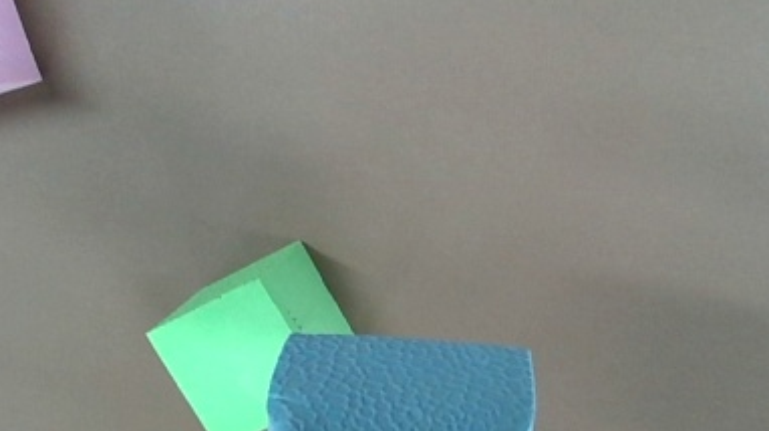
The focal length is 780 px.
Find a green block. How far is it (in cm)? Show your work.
Pixel: (244, 349)
Endpoints: (181, 393), (332, 297)
Size in pixels = √((332 - 181)² + (393 - 297)²) = 179 px
Real size ≈ 8.0 cm
Distance from the camera = focal length × real size / size in pixels = 780 × 8.0 / 179 = 34.9 cm
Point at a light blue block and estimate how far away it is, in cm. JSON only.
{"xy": [395, 417], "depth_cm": 15.7}
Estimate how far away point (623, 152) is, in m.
0.35
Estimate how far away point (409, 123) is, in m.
0.36
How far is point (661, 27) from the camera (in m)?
0.34
